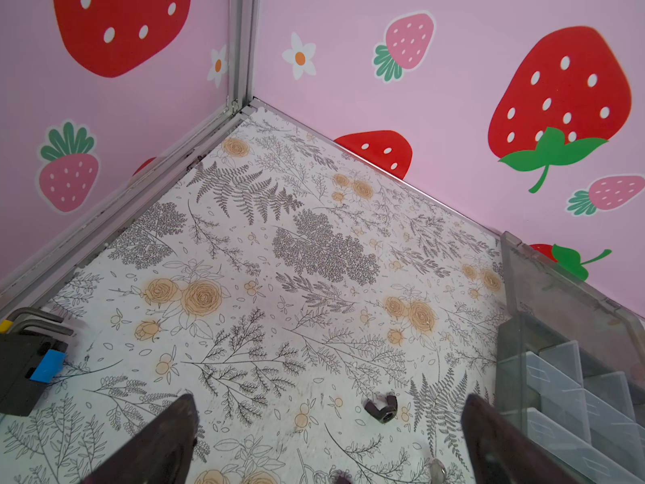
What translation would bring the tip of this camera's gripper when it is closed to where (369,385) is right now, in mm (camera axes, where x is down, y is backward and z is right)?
(98, -207, 51)

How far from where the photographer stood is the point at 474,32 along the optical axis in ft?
1.24

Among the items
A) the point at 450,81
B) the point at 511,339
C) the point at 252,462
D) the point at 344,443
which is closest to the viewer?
the point at 252,462

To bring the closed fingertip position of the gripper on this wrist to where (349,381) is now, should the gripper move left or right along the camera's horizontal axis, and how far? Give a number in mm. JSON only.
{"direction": "right", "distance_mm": 28}

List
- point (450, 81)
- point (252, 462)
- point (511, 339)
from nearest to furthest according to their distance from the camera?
point (252, 462) → point (511, 339) → point (450, 81)

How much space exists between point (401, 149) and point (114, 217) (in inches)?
18.31

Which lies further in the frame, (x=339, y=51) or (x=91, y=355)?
(x=339, y=51)

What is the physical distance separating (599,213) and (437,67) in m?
0.38

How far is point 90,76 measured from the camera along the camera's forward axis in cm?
28.8

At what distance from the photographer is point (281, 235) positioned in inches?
14.74

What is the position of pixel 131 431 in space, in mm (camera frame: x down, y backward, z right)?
(147, -225, -158)

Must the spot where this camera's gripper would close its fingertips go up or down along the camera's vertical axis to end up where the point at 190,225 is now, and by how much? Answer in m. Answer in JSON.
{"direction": "up", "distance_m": 0.073}

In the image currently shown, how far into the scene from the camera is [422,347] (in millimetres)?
343

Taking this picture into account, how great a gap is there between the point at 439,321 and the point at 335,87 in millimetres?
406

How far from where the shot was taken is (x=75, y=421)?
21.9 cm

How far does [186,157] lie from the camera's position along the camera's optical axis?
425 millimetres

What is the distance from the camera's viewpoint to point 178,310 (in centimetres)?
28.6

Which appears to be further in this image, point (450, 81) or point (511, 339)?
point (450, 81)

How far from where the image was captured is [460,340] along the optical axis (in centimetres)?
36.6

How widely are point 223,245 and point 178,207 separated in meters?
0.07

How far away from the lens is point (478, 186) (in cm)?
50.7

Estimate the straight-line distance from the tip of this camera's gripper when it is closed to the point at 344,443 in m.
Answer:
0.22

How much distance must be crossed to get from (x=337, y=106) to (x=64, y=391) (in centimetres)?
51.1

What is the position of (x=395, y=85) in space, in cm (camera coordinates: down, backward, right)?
(-24.1, -45.5, 12.1)

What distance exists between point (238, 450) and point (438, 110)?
51.2 cm

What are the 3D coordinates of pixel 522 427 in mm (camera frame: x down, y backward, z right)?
(184, -271, 213)

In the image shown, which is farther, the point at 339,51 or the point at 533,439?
the point at 339,51
